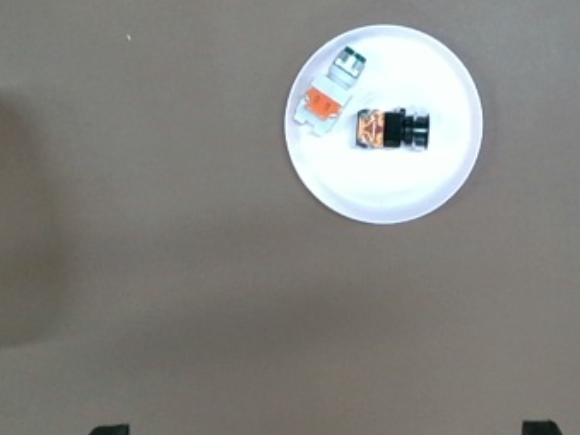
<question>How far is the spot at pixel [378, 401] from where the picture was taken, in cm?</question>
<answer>about 66.7 cm</answer>
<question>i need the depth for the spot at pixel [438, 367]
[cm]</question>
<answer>about 65.2 cm</answer>
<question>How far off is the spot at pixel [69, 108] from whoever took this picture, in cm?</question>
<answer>about 67.1 cm</answer>
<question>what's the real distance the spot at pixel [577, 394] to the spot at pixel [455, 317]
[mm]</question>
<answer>about 145 mm</answer>
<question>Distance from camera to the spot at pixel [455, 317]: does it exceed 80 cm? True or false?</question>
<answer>false</answer>
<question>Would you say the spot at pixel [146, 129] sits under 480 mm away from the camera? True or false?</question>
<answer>false</answer>
